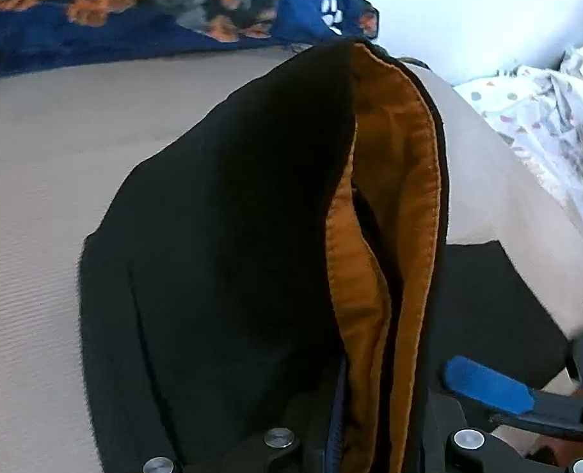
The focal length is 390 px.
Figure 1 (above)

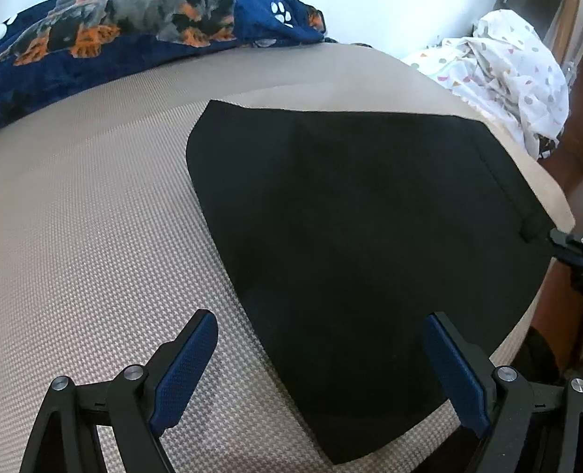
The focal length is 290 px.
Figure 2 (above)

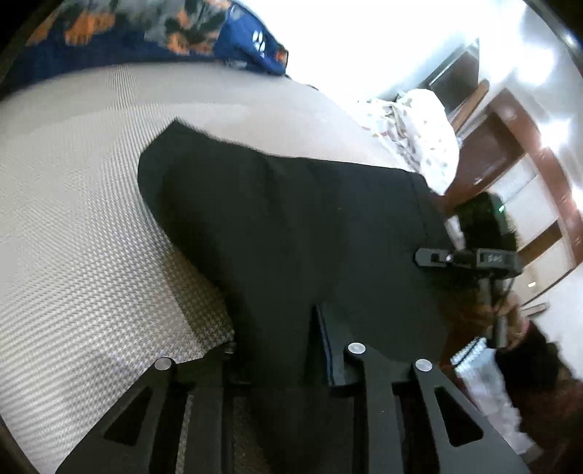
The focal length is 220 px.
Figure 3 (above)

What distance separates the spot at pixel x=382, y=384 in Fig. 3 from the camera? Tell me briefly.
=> Depth: 59 mm.
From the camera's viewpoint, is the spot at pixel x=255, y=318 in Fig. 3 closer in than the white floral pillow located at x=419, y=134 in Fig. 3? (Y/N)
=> Y
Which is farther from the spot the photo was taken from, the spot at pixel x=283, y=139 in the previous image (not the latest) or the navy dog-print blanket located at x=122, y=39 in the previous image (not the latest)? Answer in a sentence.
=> The navy dog-print blanket located at x=122, y=39 in the previous image (not the latest), it's more distant.
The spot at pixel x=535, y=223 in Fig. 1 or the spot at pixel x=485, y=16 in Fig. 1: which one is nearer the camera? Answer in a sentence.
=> The spot at pixel x=535, y=223 in Fig. 1 is closest.
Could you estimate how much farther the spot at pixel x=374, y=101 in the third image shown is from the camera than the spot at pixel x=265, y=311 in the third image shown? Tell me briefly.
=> by 718 mm
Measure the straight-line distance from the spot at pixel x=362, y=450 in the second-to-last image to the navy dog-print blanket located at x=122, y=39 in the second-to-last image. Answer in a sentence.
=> They're about 518 mm apart.
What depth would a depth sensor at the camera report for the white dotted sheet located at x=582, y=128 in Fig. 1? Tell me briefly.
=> Around 810 mm.
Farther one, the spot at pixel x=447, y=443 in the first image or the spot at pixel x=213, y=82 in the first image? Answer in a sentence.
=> The spot at pixel x=213, y=82 in the first image is the farther one.
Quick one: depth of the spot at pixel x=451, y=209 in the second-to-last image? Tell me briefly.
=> 212 mm.
